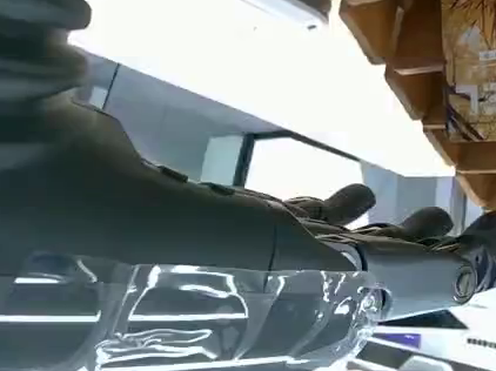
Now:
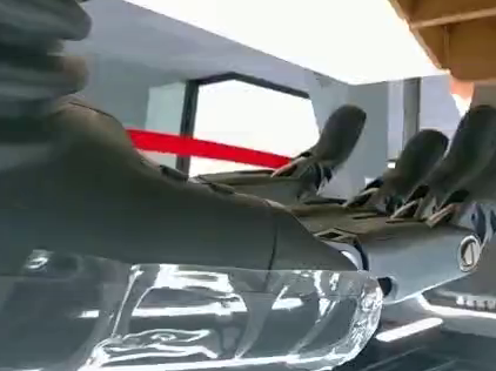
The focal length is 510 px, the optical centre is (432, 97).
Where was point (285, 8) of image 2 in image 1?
[347, 110]
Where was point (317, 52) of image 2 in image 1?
[374, 145]
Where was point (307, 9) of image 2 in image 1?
[369, 113]
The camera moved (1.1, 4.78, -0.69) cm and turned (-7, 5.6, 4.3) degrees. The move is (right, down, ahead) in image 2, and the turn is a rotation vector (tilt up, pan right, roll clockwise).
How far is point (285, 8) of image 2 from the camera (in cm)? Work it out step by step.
Same point in image 1: (347, 110)
Lens distortion: small
Without the rotation = (347, 110) rotated by (7, -5.6, -4.3) degrees = (293, 56)
Disparity in y = 56 − 8 = 48 px
Pixels from centre = 56 − 97 = -41 px
Depth = (focal length × move down − pixels from centre × move ahead) ÷ disparity = (510 × 4.78 − (-41) × (-0.69)) ÷ 48 = (2437.8 − 28.29) ÷ 48 = 2409.51 ÷ 48 = 50.2 cm
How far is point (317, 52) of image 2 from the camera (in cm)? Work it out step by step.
Same point in image 1: (374, 145)
Lens distortion: small
Without the rotation = (374, 145) rotated by (7, -5.6, -4.3) degrees = (325, 89)
Disparity in y = 89 − 52 = 37 px
Pixels from centre = 89 − 97 = -8 px
Depth = (focal length × move down − pixels from centre × move ahead) ÷ disparity = (510 × 4.78 − (-8) × (-0.69)) ÷ 37 = (2437.8 − 5.52) ÷ 37 = 2432.28 ÷ 37 = 65.7 cm
